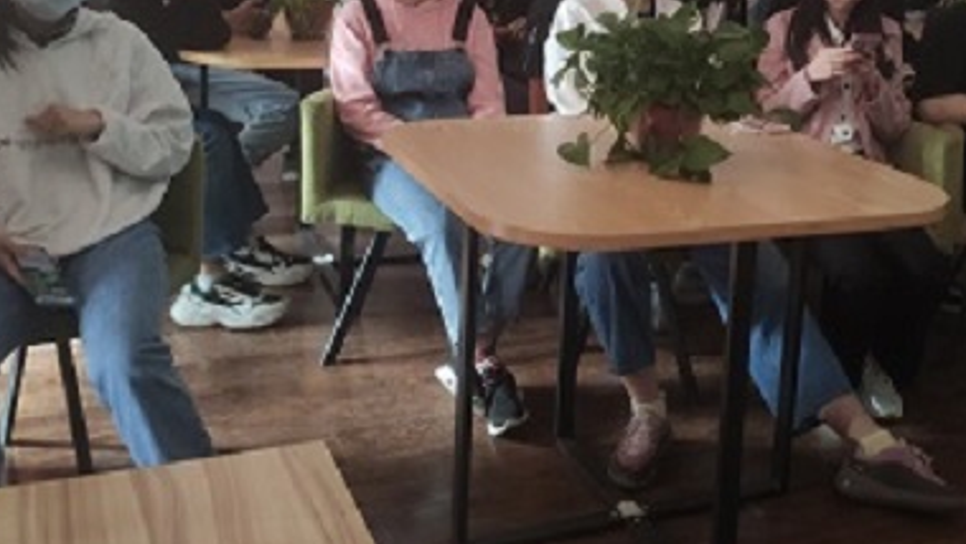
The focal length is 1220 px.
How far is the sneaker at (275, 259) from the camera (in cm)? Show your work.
Edges: (235, 251), (306, 282)
Physical span across the line of sight ≈ 23.8 cm
Span in the image = √((306 - 235)² + (282 - 251)²) = 77 px
Distance from the camera = focal length · physical span / span in the image = 1220 · 23.8 / 77 = 377.1 cm
